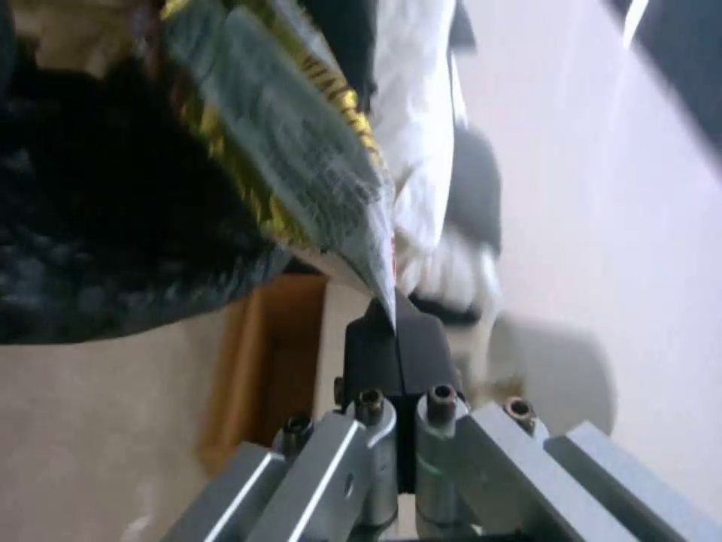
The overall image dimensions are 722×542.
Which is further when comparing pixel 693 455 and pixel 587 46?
pixel 587 46

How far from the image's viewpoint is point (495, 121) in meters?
2.031

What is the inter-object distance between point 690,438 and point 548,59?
179.9 centimetres

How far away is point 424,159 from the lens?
2.869 feet

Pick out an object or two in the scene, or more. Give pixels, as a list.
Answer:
- wrapper (301,151)

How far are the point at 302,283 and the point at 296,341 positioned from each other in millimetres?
253

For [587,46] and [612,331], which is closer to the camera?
[612,331]

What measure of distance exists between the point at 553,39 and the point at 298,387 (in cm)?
229.3

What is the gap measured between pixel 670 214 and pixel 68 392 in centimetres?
210.1

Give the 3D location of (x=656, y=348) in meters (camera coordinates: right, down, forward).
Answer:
(1.071, 0.220, 1.330)

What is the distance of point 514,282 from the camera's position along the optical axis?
150.0 centimetres

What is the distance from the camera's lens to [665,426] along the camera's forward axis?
1196 millimetres

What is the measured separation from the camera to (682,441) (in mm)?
1169

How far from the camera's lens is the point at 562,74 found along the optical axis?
2.248 m

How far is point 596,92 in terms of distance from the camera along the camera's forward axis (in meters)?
2.146

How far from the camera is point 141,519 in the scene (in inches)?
25.82

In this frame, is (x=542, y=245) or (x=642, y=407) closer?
(x=642, y=407)

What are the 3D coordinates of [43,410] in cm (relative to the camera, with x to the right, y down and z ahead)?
(-39.1, 13.1, 45.1)
